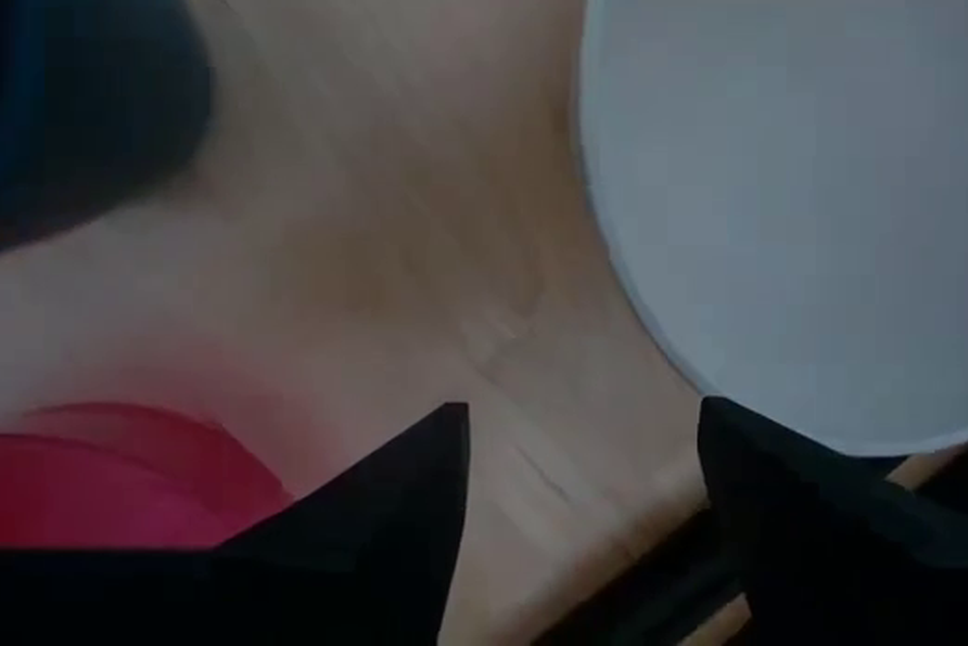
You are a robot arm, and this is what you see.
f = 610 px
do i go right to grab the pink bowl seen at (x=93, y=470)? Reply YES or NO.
NO.
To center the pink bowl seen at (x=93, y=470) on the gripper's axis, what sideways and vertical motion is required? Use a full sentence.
To center the pink bowl seen at (x=93, y=470) on the tool axis, the gripper moves 5.1 inches to the left and 1.7 inches down.
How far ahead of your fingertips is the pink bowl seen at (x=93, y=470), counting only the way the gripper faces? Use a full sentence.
Along the tool axis, the pink bowl seen at (x=93, y=470) sits beyond the tool tip by 1.7 inches.
